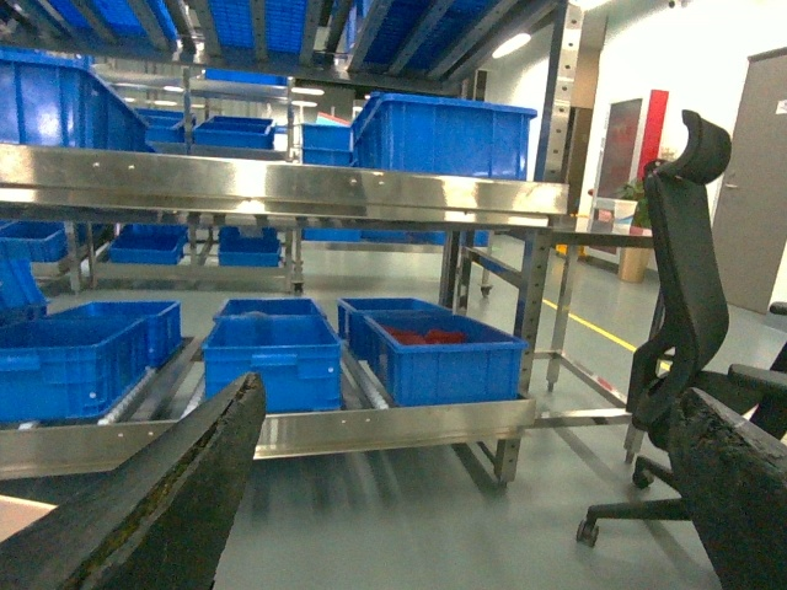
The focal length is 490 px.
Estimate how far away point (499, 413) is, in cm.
127.1
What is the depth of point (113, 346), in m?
1.181
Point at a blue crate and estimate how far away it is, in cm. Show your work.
Pixel: (290, 384)
Edge pixels: (206, 366), (339, 362)
Size in pixels = √((339 - 206)² + (366 - 362)²) = 133 px
Real size ≈ 30.2 cm
Distance from the camera = focal length · real size / size in pixels = 490 · 30.2 / 133 = 111.3 cm
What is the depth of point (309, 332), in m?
1.563
